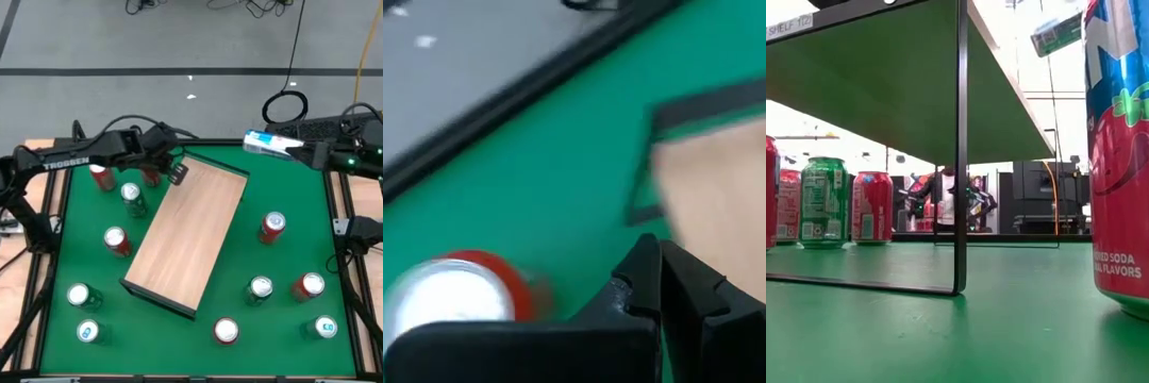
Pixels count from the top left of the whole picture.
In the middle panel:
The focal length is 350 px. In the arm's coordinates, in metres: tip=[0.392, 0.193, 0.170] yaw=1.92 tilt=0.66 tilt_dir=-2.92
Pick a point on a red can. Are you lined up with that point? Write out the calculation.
Red can: at (452, 303)
Going straight down, the gripper lands at: (613, 284)
Offset right in the picture ≈ -0.073 m
Offset up in the picture ≈ -0.015 m
Picture right, in the arm's axes = (cos(yaw), sin(yaw)) = (cos(1.92), sin(1.92)) = (-0.342, 0.940)
Picture up, in the arm's axes = (-sin(yaw), cos(yaw)) = (-0.940, -0.342)
Move = offset right * picture right + offset up * picture up = -0.073 * (-0.342, 0.940) + (-0.015) * (-0.940, -0.342) = (0.039, -0.063) m
Target = tip + move = (0.392, 0.193) + (0.039, -0.063) = (0.431, 0.130) m
Length of the move = sqrt(0.039^2 + (-0.063)^2) = 0.074 m
Lined up (within 0.02 m)? 0.074 >= 0.02, so no
